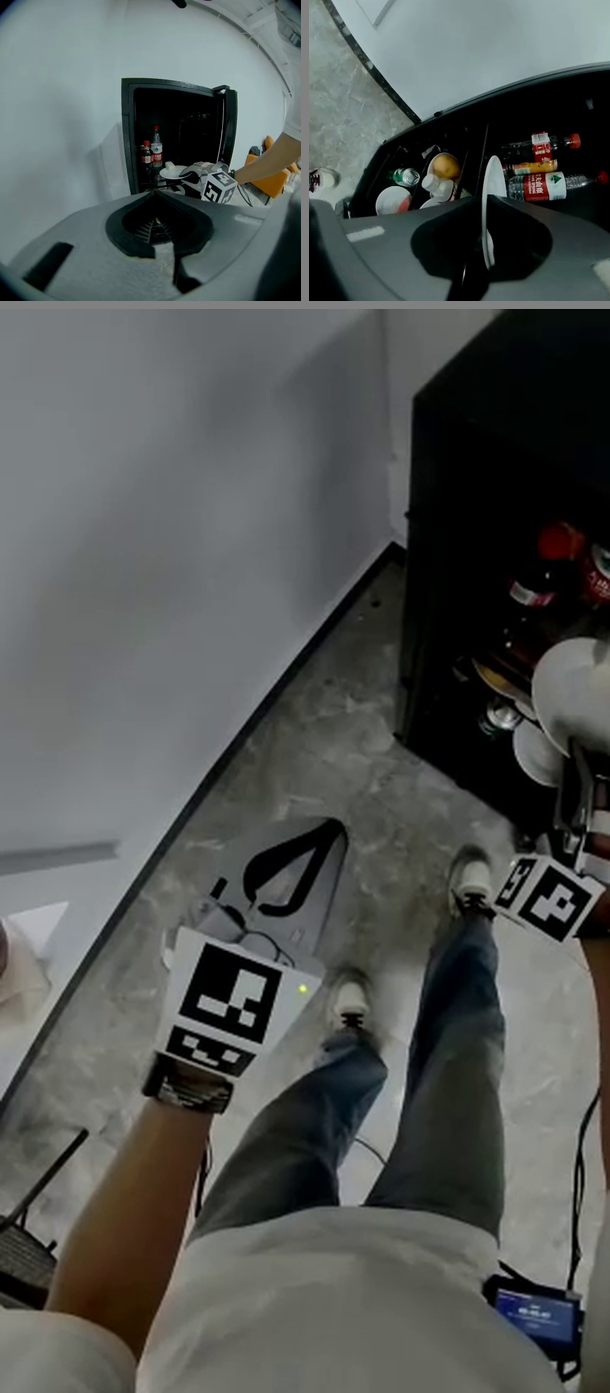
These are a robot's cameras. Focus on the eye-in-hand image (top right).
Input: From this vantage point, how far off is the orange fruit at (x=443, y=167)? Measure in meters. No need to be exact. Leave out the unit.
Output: 0.31
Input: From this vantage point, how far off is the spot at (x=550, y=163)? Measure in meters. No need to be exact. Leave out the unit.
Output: 0.21
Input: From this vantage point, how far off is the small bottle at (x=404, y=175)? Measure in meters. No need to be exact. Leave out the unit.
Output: 0.37
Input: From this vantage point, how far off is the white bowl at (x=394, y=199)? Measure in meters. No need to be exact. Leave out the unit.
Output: 0.42
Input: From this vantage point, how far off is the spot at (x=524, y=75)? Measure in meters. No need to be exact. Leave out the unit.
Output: 0.34
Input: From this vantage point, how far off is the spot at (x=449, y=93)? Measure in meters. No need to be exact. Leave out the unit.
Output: 0.54
